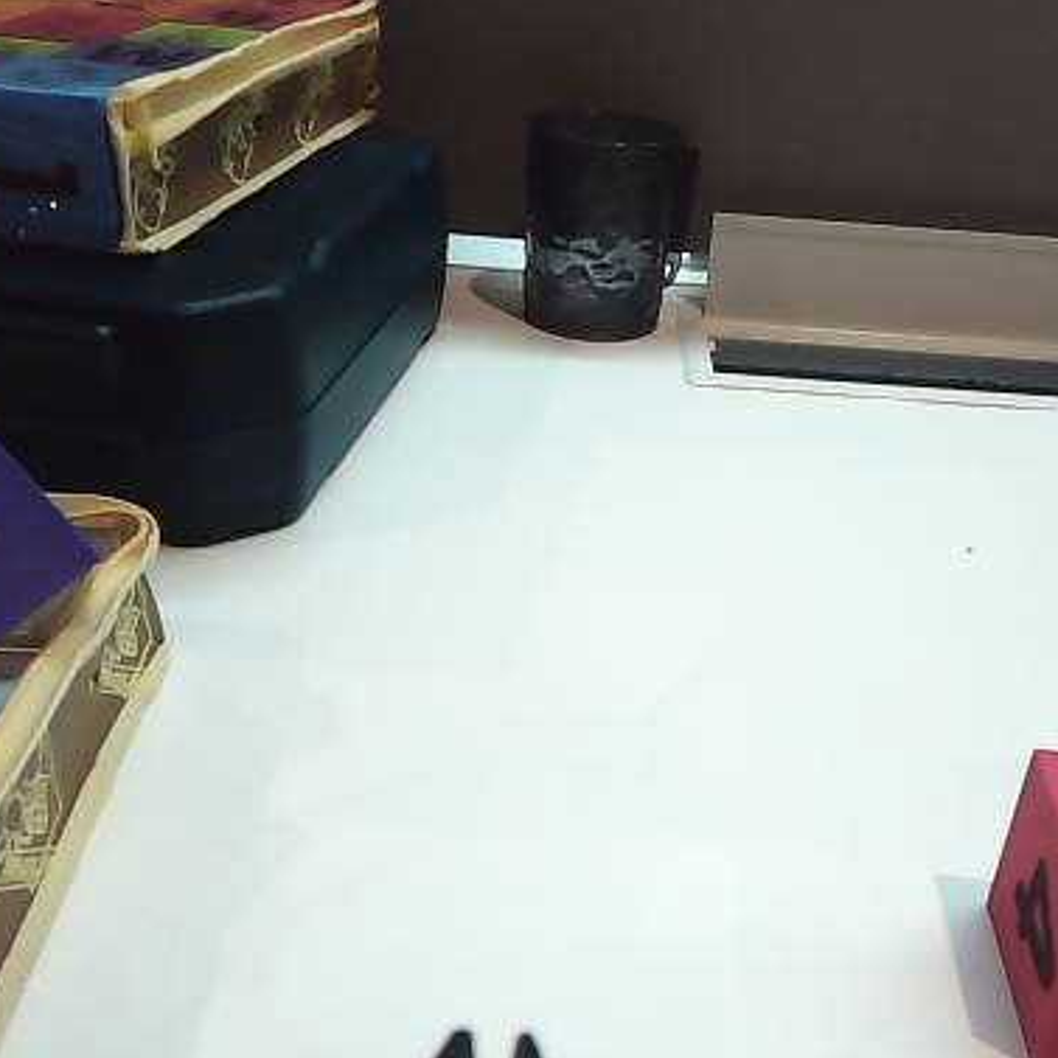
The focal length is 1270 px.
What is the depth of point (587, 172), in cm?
62.1
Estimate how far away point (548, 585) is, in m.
0.446
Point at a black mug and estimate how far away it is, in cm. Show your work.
Pixel: (610, 178)
Opposite edges: (607, 339), (613, 114)
Apparent span = √((613 − 607)² + (339 − 114)²) = 225 px
True span ≈ 11.2 cm
Depth = focal length × true span / apparent span = 1270 × 11.2 / 225 = 63.2 cm
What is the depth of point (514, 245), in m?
0.739
